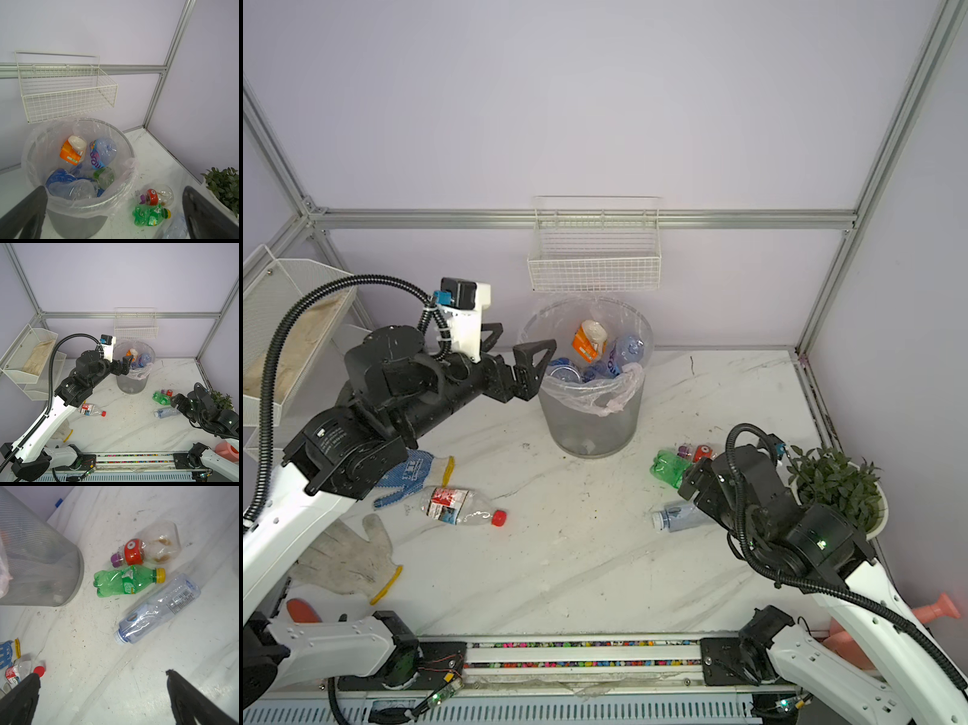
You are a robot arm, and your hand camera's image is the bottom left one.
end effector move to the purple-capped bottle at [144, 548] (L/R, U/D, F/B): Right 9.8cm, then up 5.2cm, then forward 25.2cm.
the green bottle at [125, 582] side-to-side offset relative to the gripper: Right 6.0cm.
